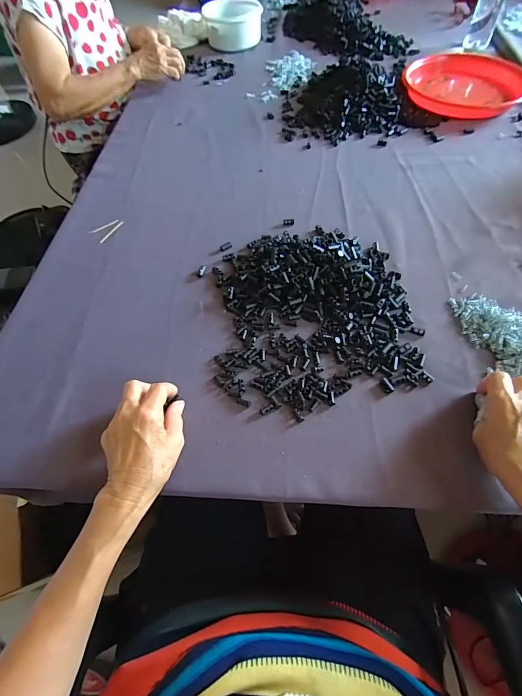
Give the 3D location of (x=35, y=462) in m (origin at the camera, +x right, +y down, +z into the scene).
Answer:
(-0.251, 0.127, 0.397)

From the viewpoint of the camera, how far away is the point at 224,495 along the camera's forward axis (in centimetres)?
35.8

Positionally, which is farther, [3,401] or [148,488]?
[3,401]

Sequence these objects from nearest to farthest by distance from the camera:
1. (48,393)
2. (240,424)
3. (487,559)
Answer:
(240,424) → (48,393) → (487,559)

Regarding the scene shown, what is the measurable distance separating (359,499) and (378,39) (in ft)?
3.83

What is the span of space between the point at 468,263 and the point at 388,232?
0.13 metres

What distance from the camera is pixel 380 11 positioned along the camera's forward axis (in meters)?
1.11

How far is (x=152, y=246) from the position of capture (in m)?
0.58

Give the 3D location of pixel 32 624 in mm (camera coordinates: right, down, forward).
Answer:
(-176, 213, 276)

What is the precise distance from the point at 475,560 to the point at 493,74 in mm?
1009

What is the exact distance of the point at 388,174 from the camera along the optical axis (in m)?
0.64

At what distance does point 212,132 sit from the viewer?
75.9 centimetres

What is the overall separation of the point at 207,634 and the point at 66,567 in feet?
0.45

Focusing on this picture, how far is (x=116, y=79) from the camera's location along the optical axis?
83.5cm

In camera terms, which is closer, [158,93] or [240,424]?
[240,424]

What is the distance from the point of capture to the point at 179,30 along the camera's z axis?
103.5cm

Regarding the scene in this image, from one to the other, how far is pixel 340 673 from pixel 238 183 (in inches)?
27.33

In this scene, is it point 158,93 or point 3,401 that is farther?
point 158,93

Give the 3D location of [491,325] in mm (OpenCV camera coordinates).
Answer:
(290, -29, 433)

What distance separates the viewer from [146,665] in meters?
0.32

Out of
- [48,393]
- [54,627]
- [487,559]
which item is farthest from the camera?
[487,559]

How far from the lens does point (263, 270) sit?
48.6cm

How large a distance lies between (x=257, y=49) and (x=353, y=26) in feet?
0.88
